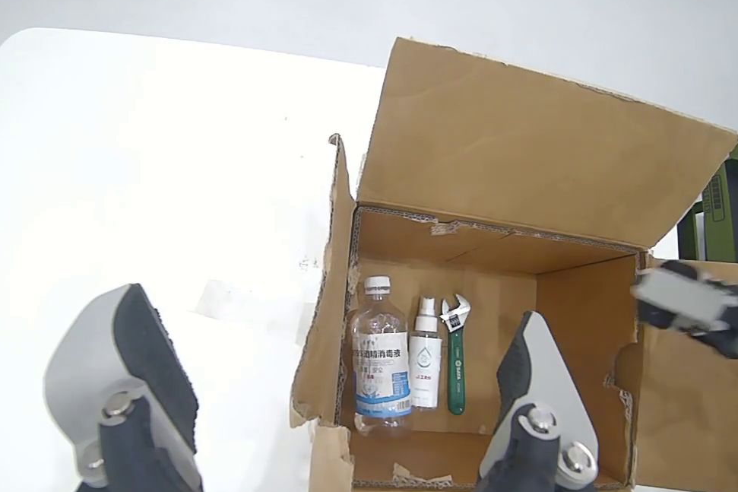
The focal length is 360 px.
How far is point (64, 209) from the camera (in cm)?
41.7
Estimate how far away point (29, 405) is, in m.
0.397
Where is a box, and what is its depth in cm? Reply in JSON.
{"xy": [511, 188], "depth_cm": 30.1}
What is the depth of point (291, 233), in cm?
46.0
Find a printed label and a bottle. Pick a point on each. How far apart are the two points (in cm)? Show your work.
Printed label: at (382, 389), depth ≈ 39.0 cm
Bottle: at (378, 328), depth ≈ 40.2 cm
Offset in the image plane ≈ 6.5 cm
Depth offset = 40.2 - 39.0 = 1.2 cm
Straight-line distance = √(offset in the image plane² + depth offset²) = √(6.5² + 1.2²) = 6.6 cm
